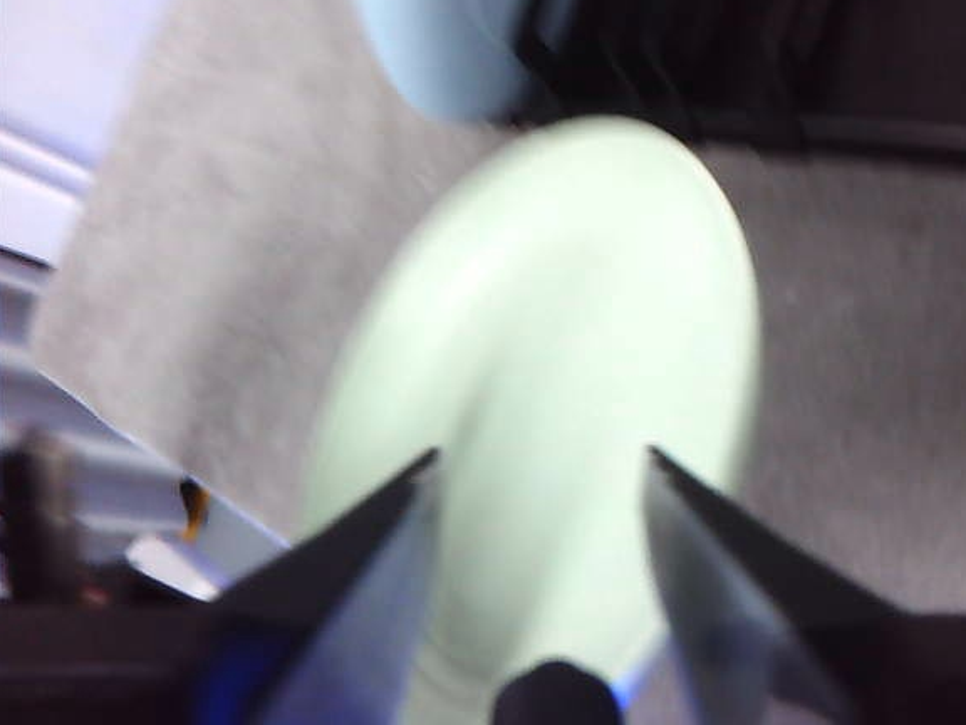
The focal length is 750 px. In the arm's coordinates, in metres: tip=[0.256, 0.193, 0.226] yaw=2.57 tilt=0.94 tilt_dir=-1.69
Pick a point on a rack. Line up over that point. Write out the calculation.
Rack: pixel (784, 20)
Where the gripper would land: (816, 589)
Gap right in the image ≈ 0.035 m (measured in the arm's xy plane; from this camera angle, the point appears left of the landing spot)
Gap up in the image ≈ 0.199 m
Image right, in the arm's axes = (cos(yaw), sin(yaw)) = (cos(2.57), sin(2.57)) = (-0.841, 0.541)
Image up, in the arm's axes = (-sin(yaw), cos(yaw)) = (-0.541, -0.841)
Move = gap right × image right + gap up × image up = 0.035 × (-0.841, 0.541) + 0.199 × (-0.541, -0.841) = (-0.137, -0.148) m
Target = tip + move = (0.256, 0.193) + (-0.137, -0.148) = (0.119, 0.045) m
Distance to move = √((-0.137)² + (-0.148)²) = 0.202 m
Lined up already (within 0.02 m)? 0.202 ≥ 0.02, so no
